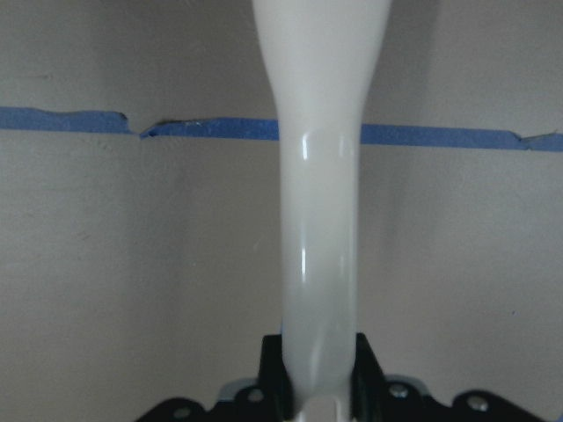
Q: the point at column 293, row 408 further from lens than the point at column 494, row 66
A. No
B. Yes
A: A
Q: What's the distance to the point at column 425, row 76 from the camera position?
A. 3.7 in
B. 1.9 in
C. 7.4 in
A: C
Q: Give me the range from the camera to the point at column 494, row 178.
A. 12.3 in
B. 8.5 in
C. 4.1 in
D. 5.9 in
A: B
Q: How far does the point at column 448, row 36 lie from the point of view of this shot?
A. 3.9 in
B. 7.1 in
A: B
